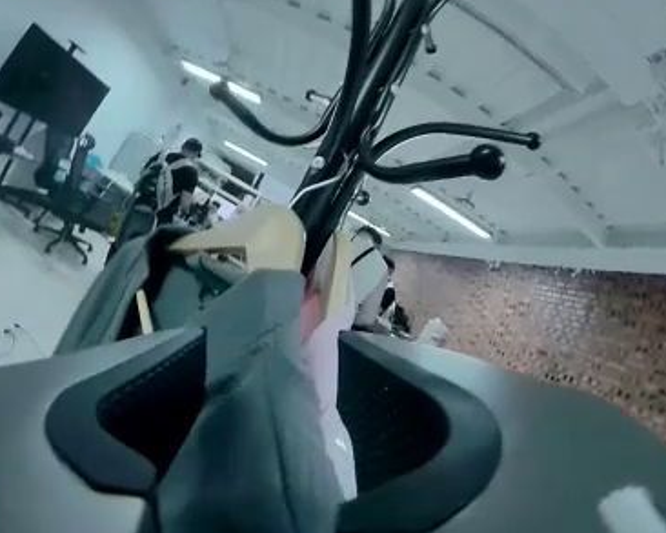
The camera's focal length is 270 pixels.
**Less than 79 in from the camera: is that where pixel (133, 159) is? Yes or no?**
no

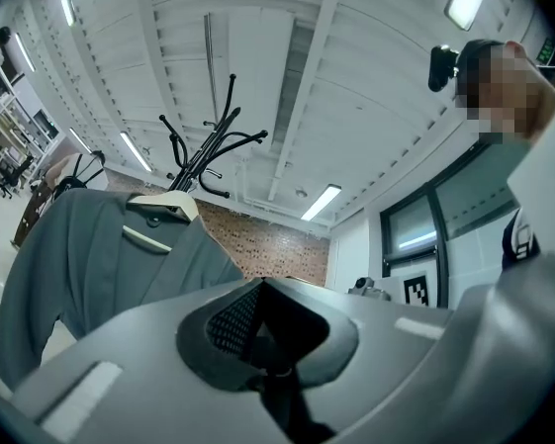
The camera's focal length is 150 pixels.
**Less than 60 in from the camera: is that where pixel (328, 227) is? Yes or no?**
no

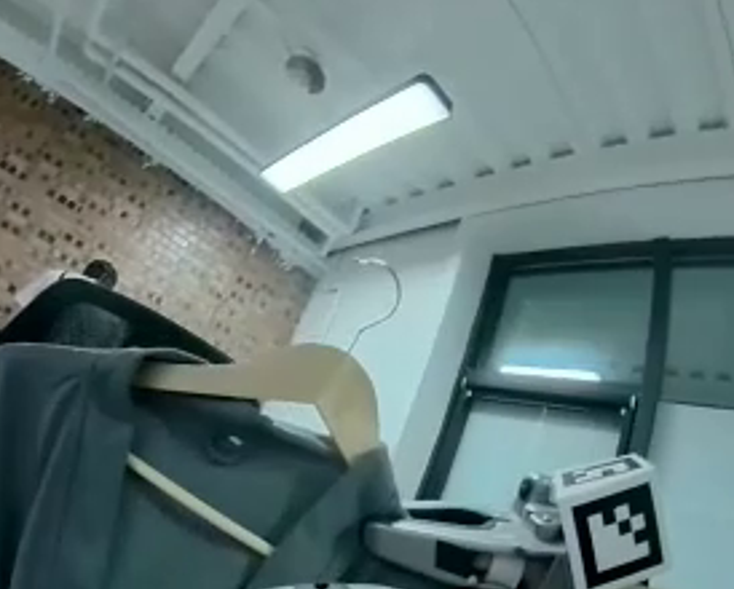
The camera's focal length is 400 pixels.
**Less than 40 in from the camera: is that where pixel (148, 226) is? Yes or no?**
no

